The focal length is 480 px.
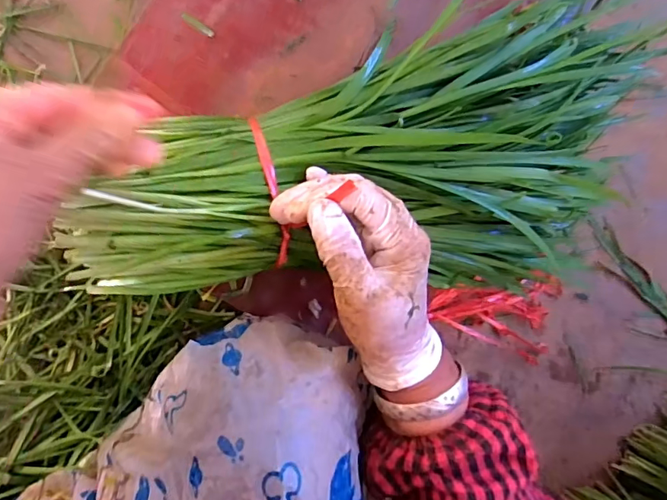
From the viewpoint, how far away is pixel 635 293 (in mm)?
853

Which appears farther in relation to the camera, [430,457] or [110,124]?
[430,457]

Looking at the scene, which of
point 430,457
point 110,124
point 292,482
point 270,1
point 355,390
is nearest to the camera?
point 110,124

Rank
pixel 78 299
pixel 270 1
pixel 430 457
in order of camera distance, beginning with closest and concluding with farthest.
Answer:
1. pixel 430 457
2. pixel 270 1
3. pixel 78 299

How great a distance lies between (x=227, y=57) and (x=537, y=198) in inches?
10.48

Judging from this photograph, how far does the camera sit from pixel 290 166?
315 mm

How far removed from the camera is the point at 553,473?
848mm

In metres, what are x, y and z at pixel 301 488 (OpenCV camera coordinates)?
(-0.018, 0.123, 0.261)

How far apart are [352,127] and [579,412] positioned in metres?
0.742

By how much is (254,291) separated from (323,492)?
16.4cm

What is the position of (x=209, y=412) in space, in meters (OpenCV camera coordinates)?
(-0.072, 0.091, 0.279)

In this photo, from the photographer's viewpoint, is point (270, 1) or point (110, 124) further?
point (270, 1)

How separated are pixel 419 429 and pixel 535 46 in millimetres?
278

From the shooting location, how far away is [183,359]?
0.325m

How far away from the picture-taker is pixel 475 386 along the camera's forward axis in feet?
1.126

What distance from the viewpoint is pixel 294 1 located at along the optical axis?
15.22 inches

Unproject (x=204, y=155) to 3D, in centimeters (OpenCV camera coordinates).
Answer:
(-8.3, -6.1, 30.0)

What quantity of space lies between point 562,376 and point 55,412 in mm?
744

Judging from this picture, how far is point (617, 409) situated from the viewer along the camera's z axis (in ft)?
2.781

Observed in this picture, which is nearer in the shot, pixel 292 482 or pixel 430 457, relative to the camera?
pixel 292 482

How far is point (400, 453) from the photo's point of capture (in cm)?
30.3

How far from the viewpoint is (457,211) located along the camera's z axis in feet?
1.166

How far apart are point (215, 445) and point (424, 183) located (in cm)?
21.5
